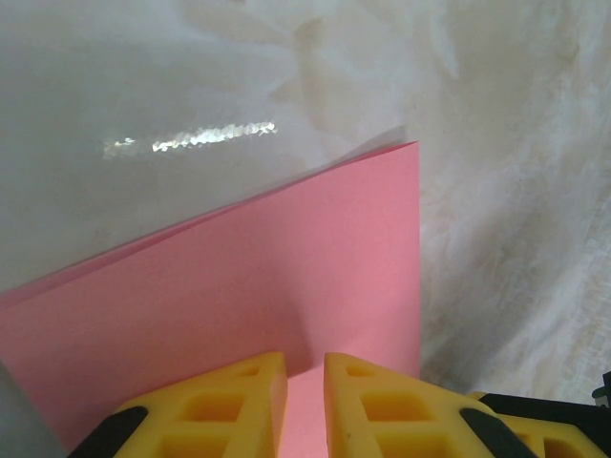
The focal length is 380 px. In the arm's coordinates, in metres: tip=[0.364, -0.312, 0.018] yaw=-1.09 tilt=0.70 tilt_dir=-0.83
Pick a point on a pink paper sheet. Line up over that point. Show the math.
Pink paper sheet: at (304, 271)
Going straight down, the gripper lands at: (296, 364)
Gap right in the image ≈ 0.002 m
Gap up in the image ≈ 0.025 m
Image right, in the arm's axes = (cos(yaw), sin(yaw)) = (cos(-1.09), sin(-1.09)) = (0.462, -0.887)
Image up, in the arm's axes = (-sin(yaw), cos(yaw)) = (0.887, 0.462)
Move = gap right × image right + gap up × image up = 0.002 × (0.462, -0.887) + 0.025 × (0.887, 0.462) = (0.023, 0.010) m
Target = tip + move = (0.364, -0.312) + (0.023, 0.010) = (0.387, -0.302) m
Length of the move = √(0.023² + 0.010²) = 0.025 m
Lined up before moving (within 0.02 m)? 0.025 ≥ 0.02, so no
